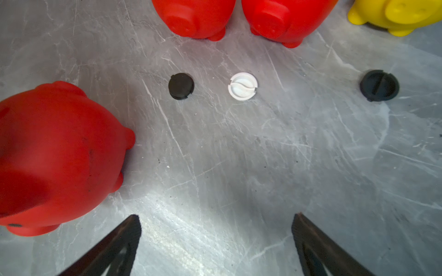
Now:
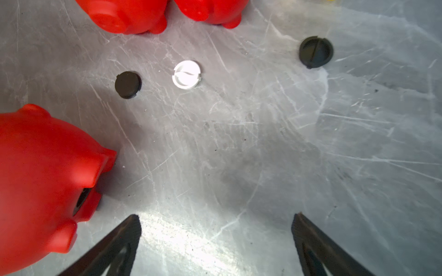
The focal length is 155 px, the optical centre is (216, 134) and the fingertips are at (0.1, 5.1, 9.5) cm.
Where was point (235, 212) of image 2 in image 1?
[280, 234]
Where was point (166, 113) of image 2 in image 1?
[216, 121]
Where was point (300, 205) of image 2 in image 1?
[351, 239]
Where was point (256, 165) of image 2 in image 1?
[307, 189]
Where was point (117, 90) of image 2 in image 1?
[170, 89]
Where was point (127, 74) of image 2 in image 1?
[182, 76]
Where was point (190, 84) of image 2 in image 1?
[245, 96]
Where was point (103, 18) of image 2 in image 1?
[177, 21]
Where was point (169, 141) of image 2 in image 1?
[217, 149]
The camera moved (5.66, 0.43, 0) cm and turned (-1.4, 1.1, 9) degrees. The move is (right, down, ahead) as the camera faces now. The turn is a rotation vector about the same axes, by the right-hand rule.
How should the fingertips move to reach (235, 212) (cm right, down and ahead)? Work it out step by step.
In image 1: (280, 234)
Lens distortion: small
Without the rotation = (280, 234) rotated by (1.4, -1.1, -9) degrees = (290, 217)
Shift in x = 290 - 235 = 55 px
Pixels from centre = 290 - 216 = 74 px
Depth = (focal length * move right - pixels from centre * move ahead) / shift = (155 * 5.66 - 74 * 0) / 55 = (877.3 - 0) / 55 = 877.3 / 55 = 16.0 cm
Right of the camera: about 1.9 cm
Down from the camera: about 7.4 cm
From the fingertips = (right, down, depth) - fingertips = (1.9, 7.4, 16.0) - (0.1, 5.1, 9.5) = (1.8, 2.3, 6.5) cm
Between the fingers? no
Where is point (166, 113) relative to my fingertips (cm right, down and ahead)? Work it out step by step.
In image 1: (216, 121)
Lens distortion: small
Without the rotation = (216, 121) rotated by (1.4, -1.1, -9) degrees = (211, 118)
Shift in x = 211 - 166 = 45 px
Pixels from centre = 211 - 216 = -5 px
Depth = (focal length * move right - pixels from centre * move ahead) / shift = (155 * 5.66 - (-5) * 0) / 45 = (877.3 - 0) / 45 = 877.3 / 45 = 19.5 cm
Right of the camera = (x - centre x) * depth / focal length = (166 - 216) * 19.5 / 155 = -6.3 cm
Down from the camera = (y - centre y) * depth / focal length = (113 - 134) * 19.5 / 155 = -2.6 cm
From the fingertips = (right, down, depth) - fingertips = (-6.3, -2.6, 19.5) - (0.1, 5.1, 9.5) = (-6.4, -7.7, 10.0) cm
Between the fingers? no
